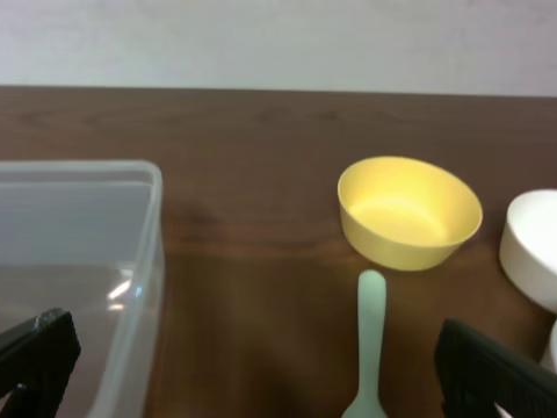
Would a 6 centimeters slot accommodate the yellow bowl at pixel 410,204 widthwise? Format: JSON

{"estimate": false}

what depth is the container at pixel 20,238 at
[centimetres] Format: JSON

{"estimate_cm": 30.1}

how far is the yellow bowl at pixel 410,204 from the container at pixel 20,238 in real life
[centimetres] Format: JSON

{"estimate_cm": 35.7}

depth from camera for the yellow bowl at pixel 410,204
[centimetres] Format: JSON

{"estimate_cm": 38.1}

